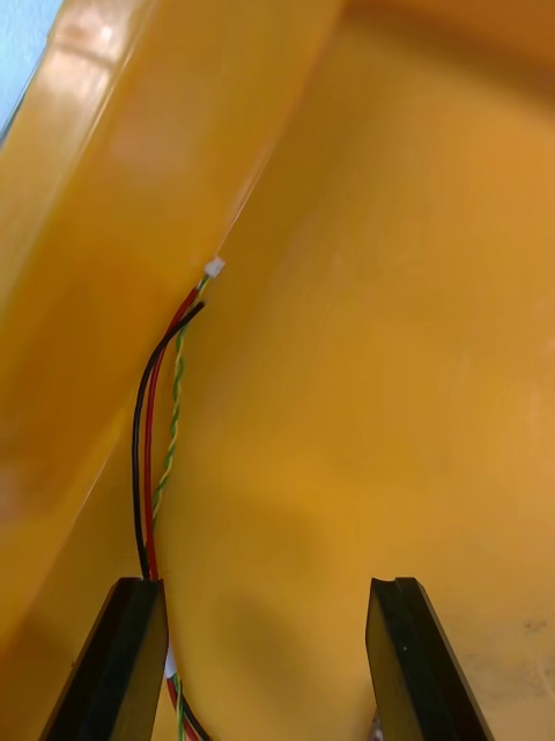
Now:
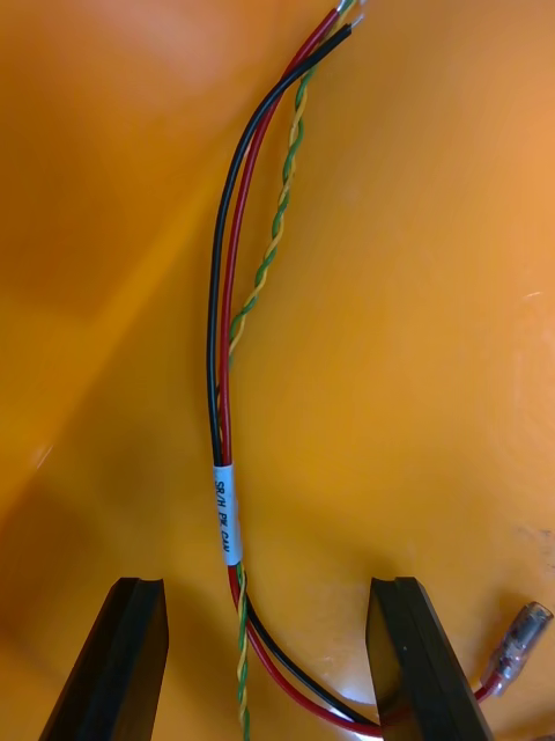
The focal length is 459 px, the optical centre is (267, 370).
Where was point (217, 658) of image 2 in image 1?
out of view
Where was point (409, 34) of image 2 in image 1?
[243, 299]
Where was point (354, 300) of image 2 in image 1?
[231, 475]
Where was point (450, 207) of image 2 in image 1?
[285, 408]
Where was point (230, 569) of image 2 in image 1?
[168, 680]
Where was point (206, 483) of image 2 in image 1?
hidden
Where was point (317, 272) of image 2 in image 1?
[204, 458]
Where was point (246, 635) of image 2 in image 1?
[184, 731]
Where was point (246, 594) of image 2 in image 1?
[183, 698]
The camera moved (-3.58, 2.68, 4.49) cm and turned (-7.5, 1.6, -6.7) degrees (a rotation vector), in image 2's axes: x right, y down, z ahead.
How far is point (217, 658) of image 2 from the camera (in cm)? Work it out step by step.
Same point in image 1: out of view, so can't triangulate
Depth by eye ~ 11.1 cm
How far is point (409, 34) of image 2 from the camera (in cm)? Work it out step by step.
Same point in image 1: (243, 299)
Lens distortion: small
Without the rotation = (243, 299) rotated by (7.5, -1.6, 6.7) degrees = (242, 233)
Disparity in y = 233 - 34 = 199 px
Pixels from centre = 233 - 370 = -137 px
Depth = (focal length * move down - pixels from centre * move ahead) / disparity = (459 * 2.68 - (-137) * 4.49) / 199 = (1230.12 - (-615.13)) / 199 = 1845.25 / 199 = 9.3 cm
